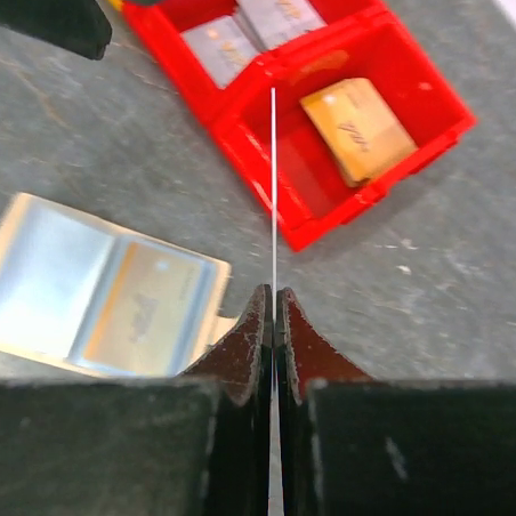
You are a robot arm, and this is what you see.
Query: To pass between the grey card at <281, 8> and the yellowish card at <146, 306> without going around either, which side of the yellowish card at <146, 306> should the fingers skim past, right or left?
Result: Right
Query: If the yellowish card at <146, 306> drifted to the left in the image, would it gain clearance from the grey card at <281, 8>?
Result: Yes
Query: If the image were displayed upside down on a monitor, which of the grey card at <281, 8> or the yellowish card at <146, 306> would a viewer see further up the screen?
Result: The yellowish card
